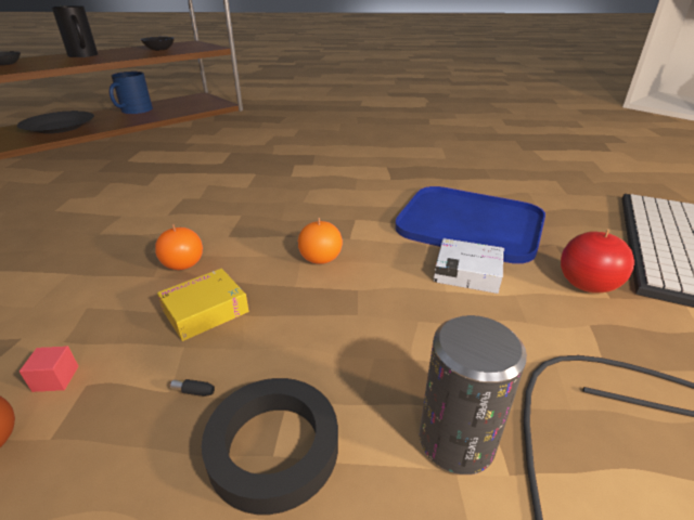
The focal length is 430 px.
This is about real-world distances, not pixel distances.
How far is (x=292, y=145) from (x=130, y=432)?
0.76 m

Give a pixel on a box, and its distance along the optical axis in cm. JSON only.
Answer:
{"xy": [203, 303], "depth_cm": 49.4}

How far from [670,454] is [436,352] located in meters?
0.24

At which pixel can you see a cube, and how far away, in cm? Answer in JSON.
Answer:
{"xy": [49, 368], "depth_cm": 41.2}

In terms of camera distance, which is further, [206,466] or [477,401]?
[206,466]

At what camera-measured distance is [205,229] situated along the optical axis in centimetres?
69.4

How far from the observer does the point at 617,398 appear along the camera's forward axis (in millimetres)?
414

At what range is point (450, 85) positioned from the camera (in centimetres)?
154.3

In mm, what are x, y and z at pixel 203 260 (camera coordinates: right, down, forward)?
(-206, 1, 619)

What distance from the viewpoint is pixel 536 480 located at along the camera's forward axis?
347 mm

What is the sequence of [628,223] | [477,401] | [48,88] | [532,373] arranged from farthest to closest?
[48,88] → [628,223] → [532,373] → [477,401]

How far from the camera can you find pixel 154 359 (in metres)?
0.46

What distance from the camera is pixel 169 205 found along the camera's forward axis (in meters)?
0.77

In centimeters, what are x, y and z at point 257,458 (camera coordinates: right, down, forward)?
(-7.6, 17.0, 36.9)

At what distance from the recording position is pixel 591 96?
54.93 inches

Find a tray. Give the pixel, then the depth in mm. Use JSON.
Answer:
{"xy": [473, 221], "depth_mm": 706}

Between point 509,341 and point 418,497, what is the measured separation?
14.5cm

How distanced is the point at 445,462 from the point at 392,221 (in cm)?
42.9

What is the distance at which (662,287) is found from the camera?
1.774ft

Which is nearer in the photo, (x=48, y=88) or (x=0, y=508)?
(x=0, y=508)
